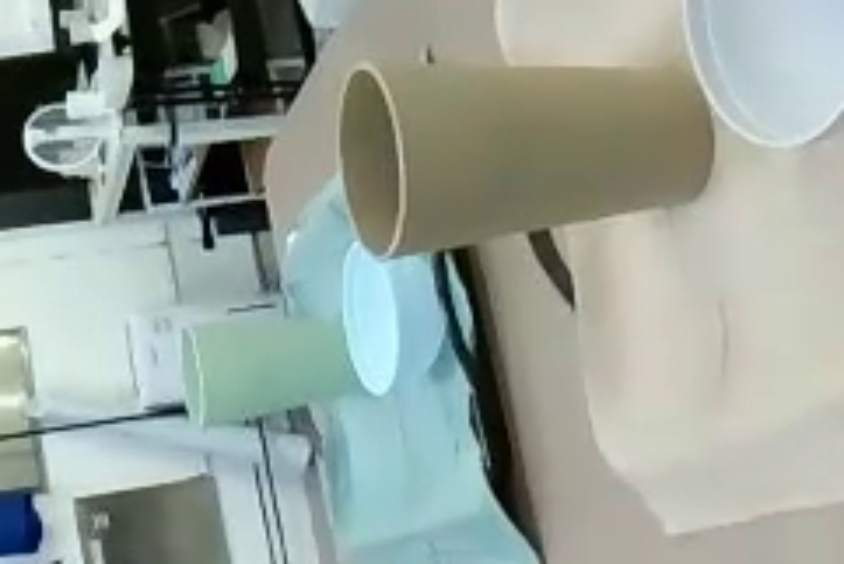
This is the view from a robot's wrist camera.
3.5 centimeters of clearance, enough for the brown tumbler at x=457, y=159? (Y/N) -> N
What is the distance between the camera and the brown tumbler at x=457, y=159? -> 52.0 centimeters
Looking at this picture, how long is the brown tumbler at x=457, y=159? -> 17.3 centimeters
